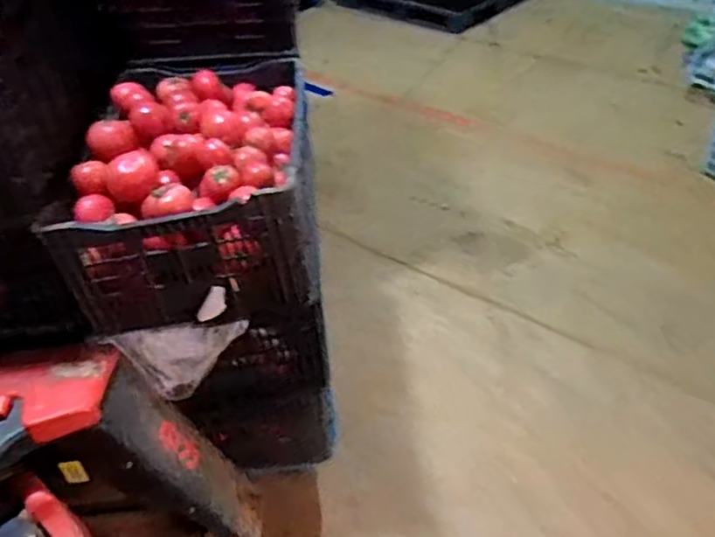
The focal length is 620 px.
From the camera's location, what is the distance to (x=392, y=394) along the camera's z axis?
1.639m

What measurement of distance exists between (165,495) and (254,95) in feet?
2.536

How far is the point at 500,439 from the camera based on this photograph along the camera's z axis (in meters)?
1.521

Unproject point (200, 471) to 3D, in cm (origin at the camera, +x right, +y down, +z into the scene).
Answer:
(-29.3, 37.9, 115.2)

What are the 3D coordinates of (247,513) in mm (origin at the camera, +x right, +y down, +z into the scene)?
(-225, 503, 1268)

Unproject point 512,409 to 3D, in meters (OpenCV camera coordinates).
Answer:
(0.394, 0.359, 1.570)

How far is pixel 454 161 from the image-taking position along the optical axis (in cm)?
243.7

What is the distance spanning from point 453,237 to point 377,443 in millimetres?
966

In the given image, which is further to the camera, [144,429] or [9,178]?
[144,429]

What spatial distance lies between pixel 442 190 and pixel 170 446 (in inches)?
63.53

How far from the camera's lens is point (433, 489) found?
146.7 centimetres

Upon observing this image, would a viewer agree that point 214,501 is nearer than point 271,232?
No

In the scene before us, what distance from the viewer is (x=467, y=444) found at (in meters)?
1.521

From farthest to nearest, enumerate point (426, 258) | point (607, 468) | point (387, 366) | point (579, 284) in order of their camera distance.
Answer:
1. point (426, 258)
2. point (579, 284)
3. point (387, 366)
4. point (607, 468)

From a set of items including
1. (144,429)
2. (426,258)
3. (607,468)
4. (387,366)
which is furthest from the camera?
(426,258)

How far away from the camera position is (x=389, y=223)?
8.285 ft

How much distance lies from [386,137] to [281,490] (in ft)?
5.469

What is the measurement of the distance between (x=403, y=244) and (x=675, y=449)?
47.83 inches

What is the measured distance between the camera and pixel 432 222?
7.747 feet

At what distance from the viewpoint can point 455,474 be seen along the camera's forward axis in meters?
1.479

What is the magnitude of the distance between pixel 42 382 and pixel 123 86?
2.002 ft

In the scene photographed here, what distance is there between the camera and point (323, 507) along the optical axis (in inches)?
56.16

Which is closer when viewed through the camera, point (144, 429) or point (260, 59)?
point (144, 429)
